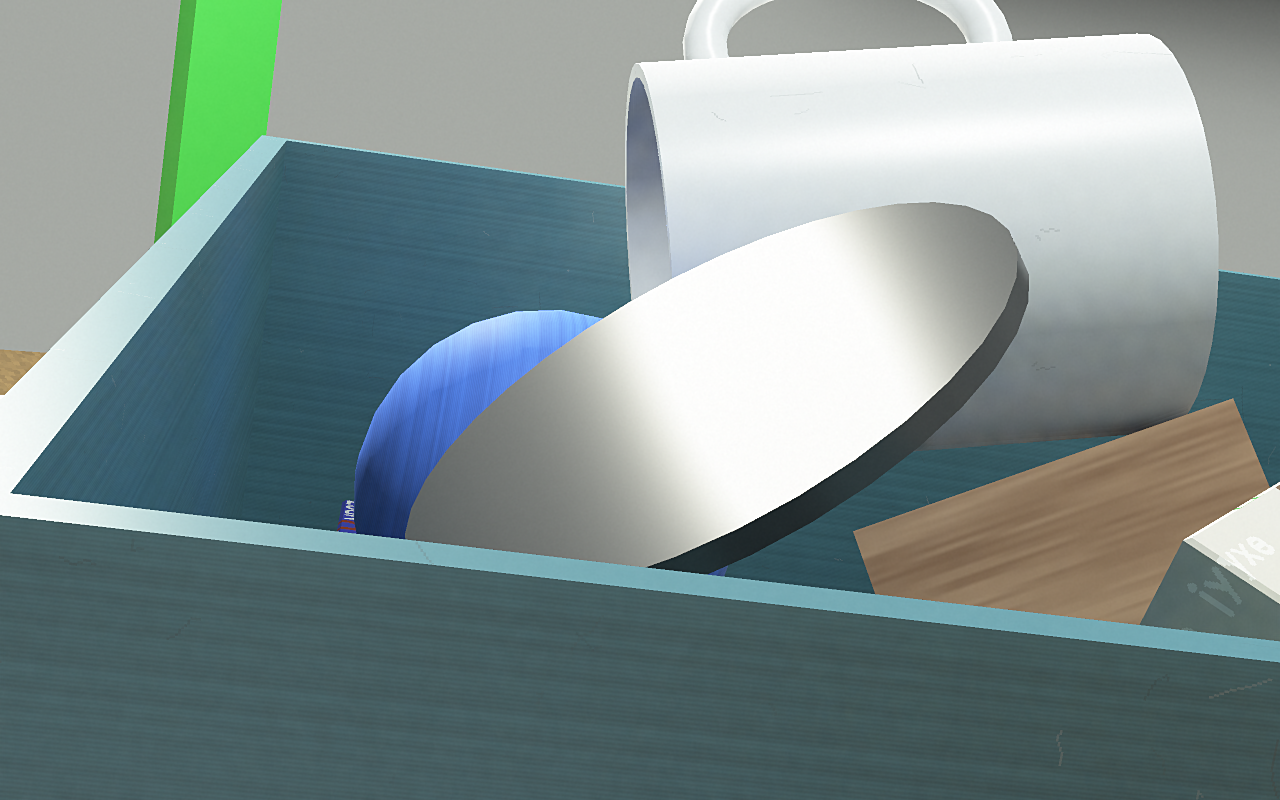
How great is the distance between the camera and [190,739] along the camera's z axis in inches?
6.00

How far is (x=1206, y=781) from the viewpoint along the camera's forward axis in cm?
16.2

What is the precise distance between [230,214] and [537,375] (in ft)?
0.19

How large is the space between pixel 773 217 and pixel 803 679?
273mm

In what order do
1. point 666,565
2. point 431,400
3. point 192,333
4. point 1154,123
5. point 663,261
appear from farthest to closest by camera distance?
point 663,261 → point 1154,123 → point 431,400 → point 192,333 → point 666,565

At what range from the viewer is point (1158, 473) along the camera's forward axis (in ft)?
1.49

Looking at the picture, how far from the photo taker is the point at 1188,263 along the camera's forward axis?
43.2 centimetres

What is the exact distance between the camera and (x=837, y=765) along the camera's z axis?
0.16m

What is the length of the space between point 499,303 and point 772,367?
251mm

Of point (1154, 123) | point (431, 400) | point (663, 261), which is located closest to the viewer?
point (431, 400)

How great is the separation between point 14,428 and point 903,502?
1.347ft

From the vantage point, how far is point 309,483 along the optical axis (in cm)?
54.9

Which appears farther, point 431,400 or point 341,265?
point 341,265

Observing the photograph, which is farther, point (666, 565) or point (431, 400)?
point (431, 400)

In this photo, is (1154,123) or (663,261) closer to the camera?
(1154,123)

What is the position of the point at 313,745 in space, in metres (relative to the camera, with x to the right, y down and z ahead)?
(-0.023, 0.024, 0.153)

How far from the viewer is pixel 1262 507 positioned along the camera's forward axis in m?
0.34

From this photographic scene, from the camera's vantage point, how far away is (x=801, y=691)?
0.16m

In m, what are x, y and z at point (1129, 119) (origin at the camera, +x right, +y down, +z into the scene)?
(0.099, -0.056, 0.436)

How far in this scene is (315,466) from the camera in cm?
54.8

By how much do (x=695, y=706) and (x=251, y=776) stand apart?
32 mm

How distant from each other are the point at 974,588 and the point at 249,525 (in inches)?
12.46

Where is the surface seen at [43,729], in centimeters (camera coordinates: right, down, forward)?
(-4.2, 2.3, 15.1)
